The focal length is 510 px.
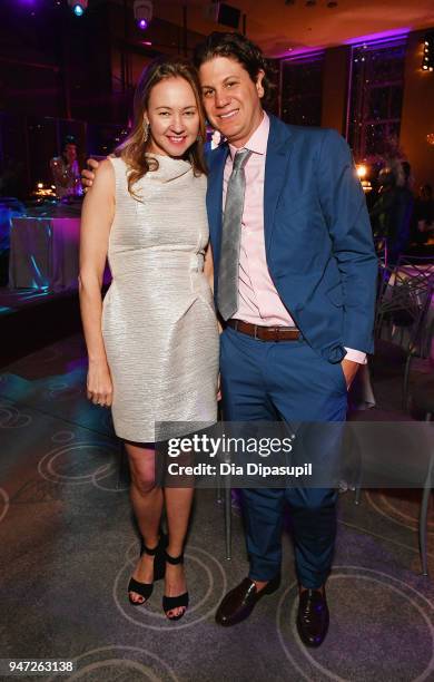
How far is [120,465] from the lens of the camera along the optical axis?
7.98 ft

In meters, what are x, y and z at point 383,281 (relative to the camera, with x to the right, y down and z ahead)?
(1.16, -0.41, 3.53)

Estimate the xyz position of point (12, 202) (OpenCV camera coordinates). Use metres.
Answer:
(-2.59, -1.76, 6.42)

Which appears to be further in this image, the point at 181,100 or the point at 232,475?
the point at 232,475

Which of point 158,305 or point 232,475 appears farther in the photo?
point 232,475

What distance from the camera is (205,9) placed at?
27.8 ft

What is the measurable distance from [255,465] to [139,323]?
0.84 meters

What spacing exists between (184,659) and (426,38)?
12.0 meters

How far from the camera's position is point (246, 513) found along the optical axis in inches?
66.1

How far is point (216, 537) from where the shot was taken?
81.1 inches

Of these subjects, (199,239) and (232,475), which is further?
(232,475)

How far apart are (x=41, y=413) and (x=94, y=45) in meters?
8.67

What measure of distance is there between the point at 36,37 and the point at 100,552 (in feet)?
30.8

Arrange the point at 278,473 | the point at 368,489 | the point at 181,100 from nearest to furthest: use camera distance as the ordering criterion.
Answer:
the point at 181,100 < the point at 278,473 < the point at 368,489

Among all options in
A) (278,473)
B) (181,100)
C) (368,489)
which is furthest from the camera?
(368,489)

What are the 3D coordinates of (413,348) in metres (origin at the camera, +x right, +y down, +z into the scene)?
(1.25, 0.05, 3.23)

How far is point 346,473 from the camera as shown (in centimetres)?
198

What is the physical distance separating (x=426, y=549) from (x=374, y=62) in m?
12.5

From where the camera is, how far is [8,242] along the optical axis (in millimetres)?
6312

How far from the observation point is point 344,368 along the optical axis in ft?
4.70

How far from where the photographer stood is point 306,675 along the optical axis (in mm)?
1463

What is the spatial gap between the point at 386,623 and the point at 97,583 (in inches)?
39.1

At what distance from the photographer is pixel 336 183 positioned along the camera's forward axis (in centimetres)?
134
